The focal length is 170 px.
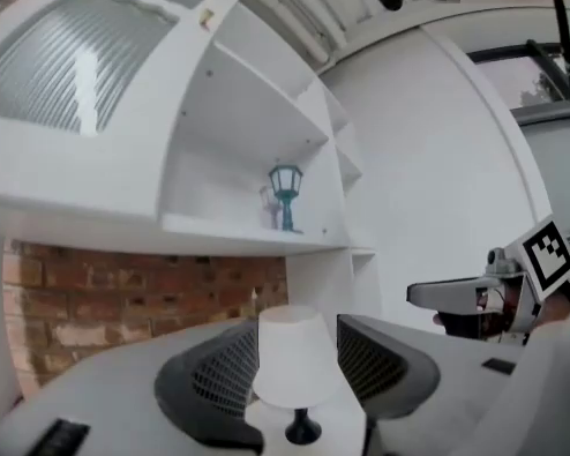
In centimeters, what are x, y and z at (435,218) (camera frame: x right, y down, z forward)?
(65.8, -4.1, 60.5)

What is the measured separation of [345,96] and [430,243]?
1091 millimetres

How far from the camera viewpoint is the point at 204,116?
0.367 m

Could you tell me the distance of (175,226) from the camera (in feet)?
0.494

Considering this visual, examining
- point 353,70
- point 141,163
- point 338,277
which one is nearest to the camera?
point 141,163

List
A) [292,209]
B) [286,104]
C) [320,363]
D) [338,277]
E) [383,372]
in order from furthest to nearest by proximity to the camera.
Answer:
[292,209], [338,277], [286,104], [320,363], [383,372]

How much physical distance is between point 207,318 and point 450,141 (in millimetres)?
1204

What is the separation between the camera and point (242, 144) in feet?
1.609

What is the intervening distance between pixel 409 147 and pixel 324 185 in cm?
63.3

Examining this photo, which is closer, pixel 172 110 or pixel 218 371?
pixel 218 371

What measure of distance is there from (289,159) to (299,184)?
8.71 inches

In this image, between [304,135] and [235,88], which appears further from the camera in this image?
[304,135]

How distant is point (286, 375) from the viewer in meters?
0.272

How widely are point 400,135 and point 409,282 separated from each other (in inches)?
29.35

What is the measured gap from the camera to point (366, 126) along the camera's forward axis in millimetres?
880

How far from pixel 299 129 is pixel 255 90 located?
0.166 metres

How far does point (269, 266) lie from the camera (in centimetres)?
63.2

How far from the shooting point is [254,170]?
561 mm

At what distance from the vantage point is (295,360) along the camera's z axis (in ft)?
0.930

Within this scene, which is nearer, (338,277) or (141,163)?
(141,163)

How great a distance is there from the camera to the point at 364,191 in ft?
2.227

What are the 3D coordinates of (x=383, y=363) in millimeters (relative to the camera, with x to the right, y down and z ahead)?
(44, 63, 60)

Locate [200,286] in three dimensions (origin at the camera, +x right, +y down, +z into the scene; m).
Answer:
(-0.230, 0.158, 0.435)
